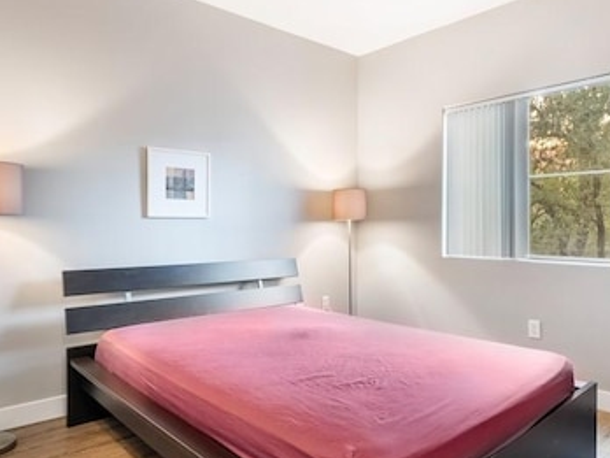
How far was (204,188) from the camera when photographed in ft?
11.8

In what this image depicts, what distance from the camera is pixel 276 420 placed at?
5.35ft

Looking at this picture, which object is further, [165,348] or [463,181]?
[463,181]

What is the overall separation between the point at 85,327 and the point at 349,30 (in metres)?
3.08

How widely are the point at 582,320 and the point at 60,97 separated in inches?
142

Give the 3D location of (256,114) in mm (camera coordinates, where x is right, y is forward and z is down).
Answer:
(-393, 3969, -916)

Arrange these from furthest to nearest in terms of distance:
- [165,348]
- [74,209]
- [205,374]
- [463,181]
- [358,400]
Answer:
[463,181], [74,209], [165,348], [205,374], [358,400]

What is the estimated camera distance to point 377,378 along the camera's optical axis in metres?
2.00

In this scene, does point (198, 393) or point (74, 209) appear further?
point (74, 209)

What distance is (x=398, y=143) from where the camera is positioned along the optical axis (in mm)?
4435

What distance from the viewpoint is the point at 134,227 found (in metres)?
3.27

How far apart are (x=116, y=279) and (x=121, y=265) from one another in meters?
0.13

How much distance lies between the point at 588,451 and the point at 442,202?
86.6 inches

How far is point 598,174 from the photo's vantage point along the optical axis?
129 inches

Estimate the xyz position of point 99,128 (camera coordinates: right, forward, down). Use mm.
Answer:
(-1319, 3121, -637)

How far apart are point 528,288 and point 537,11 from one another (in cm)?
194

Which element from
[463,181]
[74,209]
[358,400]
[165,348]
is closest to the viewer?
[358,400]

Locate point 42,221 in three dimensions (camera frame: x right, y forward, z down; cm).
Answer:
(-156, 289, -4)

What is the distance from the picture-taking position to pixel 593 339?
320 cm

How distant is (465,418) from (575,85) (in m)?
2.64

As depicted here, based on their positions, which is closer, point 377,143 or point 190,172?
point 190,172

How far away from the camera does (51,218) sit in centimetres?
292

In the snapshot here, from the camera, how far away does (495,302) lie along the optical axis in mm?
3714
